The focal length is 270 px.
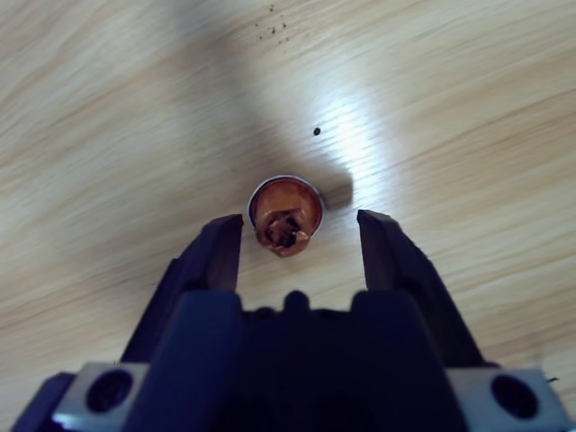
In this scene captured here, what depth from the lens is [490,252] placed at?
15.4cm

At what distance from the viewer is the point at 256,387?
4.3 cm

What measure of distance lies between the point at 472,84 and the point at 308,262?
11.5cm

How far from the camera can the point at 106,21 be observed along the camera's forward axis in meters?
0.10

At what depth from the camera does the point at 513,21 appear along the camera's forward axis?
0.10m

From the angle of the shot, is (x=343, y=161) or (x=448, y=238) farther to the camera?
(x=448, y=238)

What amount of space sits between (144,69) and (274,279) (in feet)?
0.39

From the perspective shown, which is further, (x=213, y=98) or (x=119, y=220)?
(x=119, y=220)

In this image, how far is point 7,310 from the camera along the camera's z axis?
16.3 cm

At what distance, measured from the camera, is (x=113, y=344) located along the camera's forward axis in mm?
177

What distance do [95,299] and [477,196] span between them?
225mm

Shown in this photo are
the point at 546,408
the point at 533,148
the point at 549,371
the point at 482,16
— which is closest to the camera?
the point at 546,408

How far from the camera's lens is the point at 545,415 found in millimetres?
41

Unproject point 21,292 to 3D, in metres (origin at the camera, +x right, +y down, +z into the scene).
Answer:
(-0.167, 0.039, 0.157)

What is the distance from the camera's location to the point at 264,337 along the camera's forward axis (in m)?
0.05

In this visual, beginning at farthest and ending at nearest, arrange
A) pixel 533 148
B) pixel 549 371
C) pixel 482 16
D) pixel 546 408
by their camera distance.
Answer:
pixel 549 371
pixel 533 148
pixel 482 16
pixel 546 408

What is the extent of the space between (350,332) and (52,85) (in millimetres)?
153

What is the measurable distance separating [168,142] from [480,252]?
0.18m

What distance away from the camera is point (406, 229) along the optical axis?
14.5cm

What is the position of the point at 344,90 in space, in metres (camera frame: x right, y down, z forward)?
(0.021, -0.060, 0.116)

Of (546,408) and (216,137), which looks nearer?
(546,408)

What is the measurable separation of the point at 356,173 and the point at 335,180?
1.1cm

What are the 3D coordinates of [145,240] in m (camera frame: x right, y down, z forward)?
(-0.082, 0.007, 0.145)
